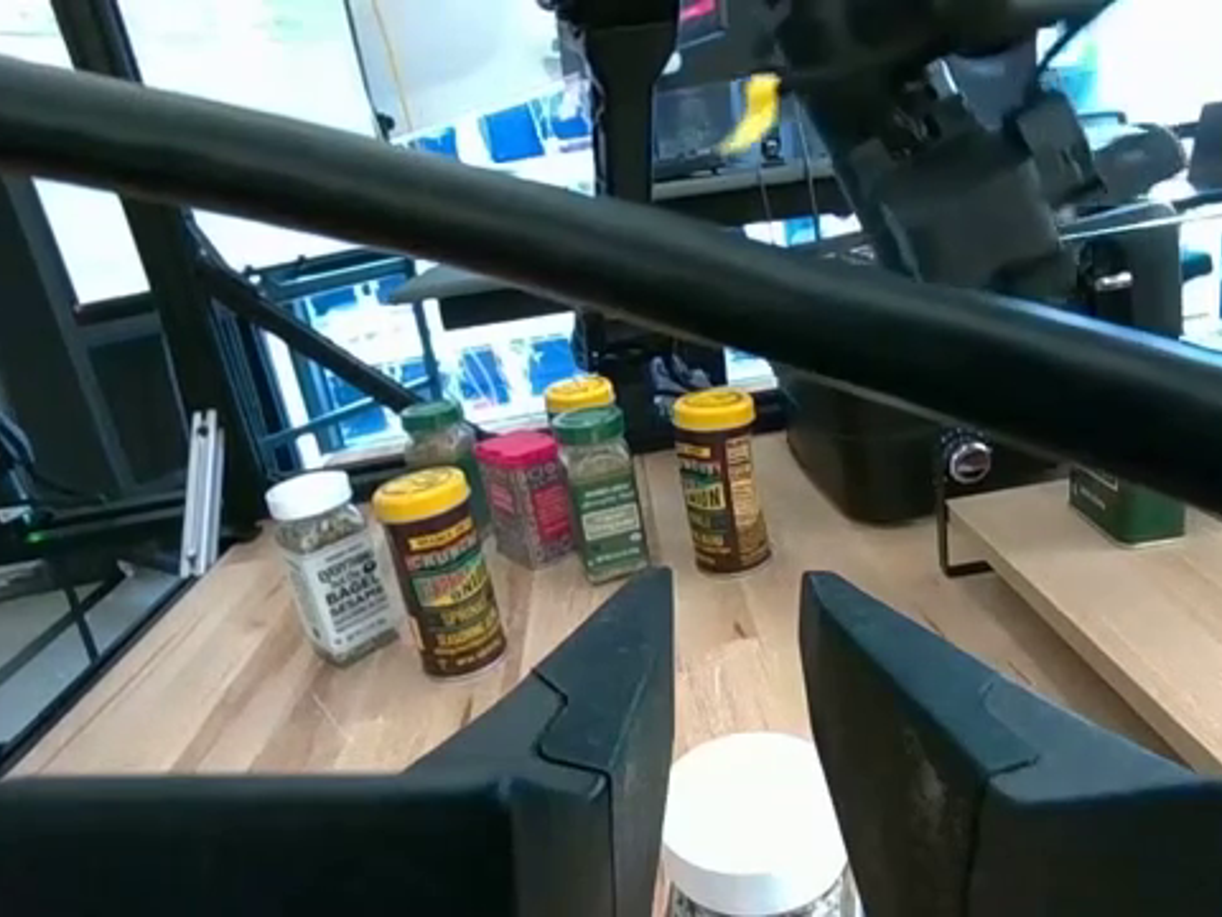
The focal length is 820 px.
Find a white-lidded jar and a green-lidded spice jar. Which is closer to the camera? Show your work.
White-lidded jar: at (754, 849), depth ≈ 17.5 cm
Green-lidded spice jar: at (589, 431), depth ≈ 50.4 cm
Compare the depths: 17.5 < 50.4
Closer to the camera: white-lidded jar
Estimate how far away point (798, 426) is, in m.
0.657
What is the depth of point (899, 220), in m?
0.323
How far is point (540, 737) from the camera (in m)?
0.063
